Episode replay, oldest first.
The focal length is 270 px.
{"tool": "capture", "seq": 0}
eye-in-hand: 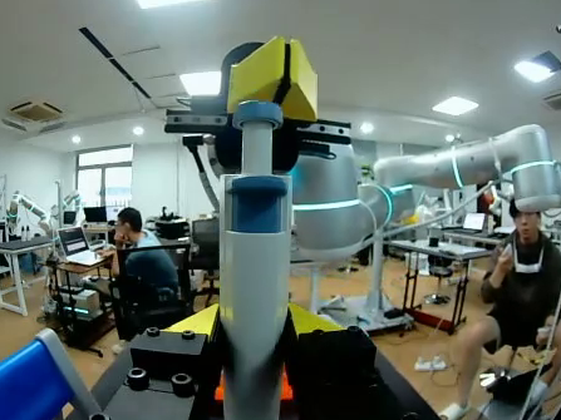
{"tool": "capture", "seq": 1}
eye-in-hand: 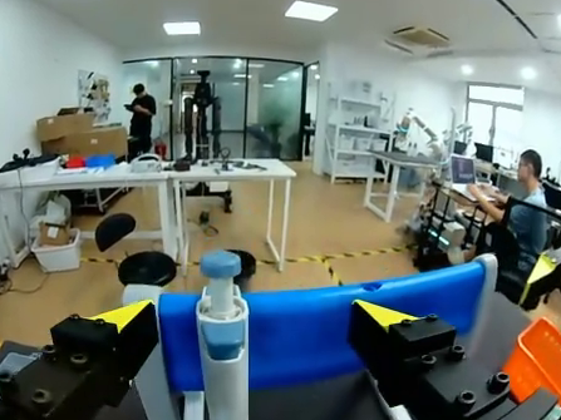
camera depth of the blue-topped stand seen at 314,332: 0.15 m
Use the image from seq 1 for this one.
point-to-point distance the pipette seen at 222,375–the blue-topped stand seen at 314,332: 0.07 m
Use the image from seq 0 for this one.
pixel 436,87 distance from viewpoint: 2.84 m
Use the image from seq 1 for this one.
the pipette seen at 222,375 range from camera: 0.11 m
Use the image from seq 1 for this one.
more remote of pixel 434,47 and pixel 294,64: pixel 294,64
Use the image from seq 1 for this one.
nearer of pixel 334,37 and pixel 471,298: pixel 471,298
